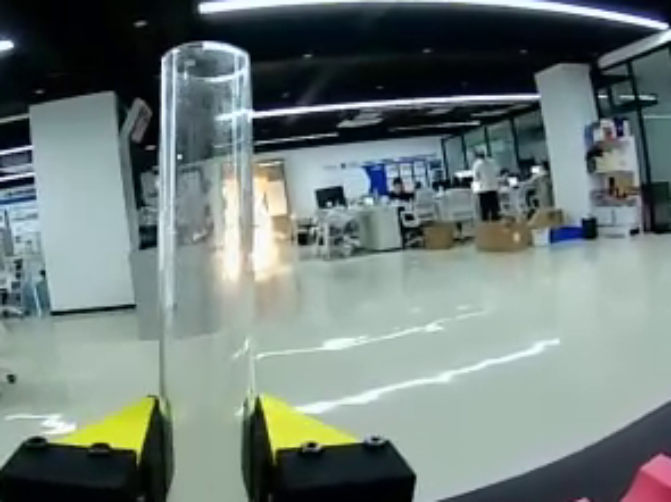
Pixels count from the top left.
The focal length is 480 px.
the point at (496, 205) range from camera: 6.00 m
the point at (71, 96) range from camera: 4.33 m
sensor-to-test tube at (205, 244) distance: 0.10 m
